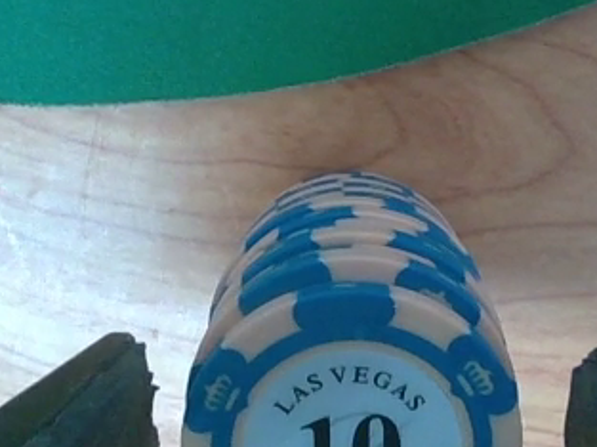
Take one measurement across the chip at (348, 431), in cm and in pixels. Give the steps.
True span ~ 3.9 cm
Edges: (182, 431), (521, 431)
Span in the image = 521 - 182 = 339 px
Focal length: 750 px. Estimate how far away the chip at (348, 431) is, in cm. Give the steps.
Distance = focal length * true span / span in the image = 750 * 3.9 / 339 = 8.6 cm
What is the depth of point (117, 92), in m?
0.123
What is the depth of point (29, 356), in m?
0.134
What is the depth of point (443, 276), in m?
0.088
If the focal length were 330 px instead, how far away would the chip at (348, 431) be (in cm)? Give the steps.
Distance = focal length * true span / span in the image = 330 * 3.9 / 339 = 3.8 cm
